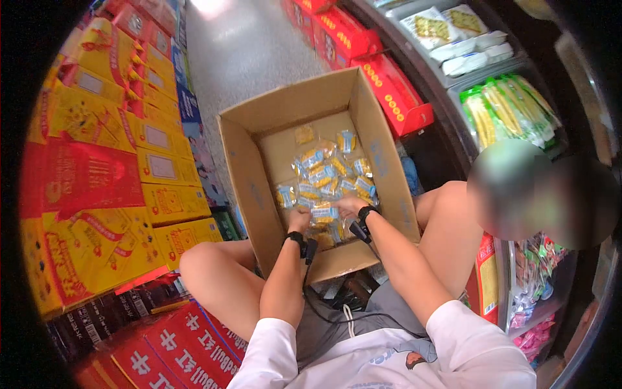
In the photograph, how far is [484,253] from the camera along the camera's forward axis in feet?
1.239

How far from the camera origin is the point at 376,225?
437 millimetres

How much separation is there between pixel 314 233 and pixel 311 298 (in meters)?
0.326

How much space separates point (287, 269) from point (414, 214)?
0.343 meters

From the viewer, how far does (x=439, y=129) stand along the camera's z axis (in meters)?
0.514

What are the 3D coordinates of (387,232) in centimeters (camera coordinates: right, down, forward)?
(13.6, 6.4, 39.8)

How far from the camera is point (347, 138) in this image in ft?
2.514

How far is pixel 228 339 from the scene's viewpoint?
0.377 m

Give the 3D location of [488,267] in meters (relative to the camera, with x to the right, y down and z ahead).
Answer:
(0.447, 0.175, 0.373)

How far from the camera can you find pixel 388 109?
0.510 m

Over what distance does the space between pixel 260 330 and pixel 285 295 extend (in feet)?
0.273

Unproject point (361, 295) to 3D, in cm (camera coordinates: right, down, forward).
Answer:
(11.0, 26.7, 52.1)

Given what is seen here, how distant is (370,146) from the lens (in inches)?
24.99

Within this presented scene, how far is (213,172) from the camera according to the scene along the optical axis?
0.776 meters

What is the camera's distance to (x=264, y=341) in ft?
0.757

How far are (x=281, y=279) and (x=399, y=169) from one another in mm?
382

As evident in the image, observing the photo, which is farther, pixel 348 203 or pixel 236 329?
pixel 348 203

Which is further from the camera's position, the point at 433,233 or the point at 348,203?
the point at 348,203

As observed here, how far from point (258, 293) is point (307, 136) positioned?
2.031 ft

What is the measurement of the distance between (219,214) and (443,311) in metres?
0.786

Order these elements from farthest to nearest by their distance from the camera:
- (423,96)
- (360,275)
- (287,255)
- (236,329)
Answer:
(360,275), (423,96), (287,255), (236,329)

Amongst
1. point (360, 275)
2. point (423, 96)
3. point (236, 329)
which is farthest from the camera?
point (360, 275)
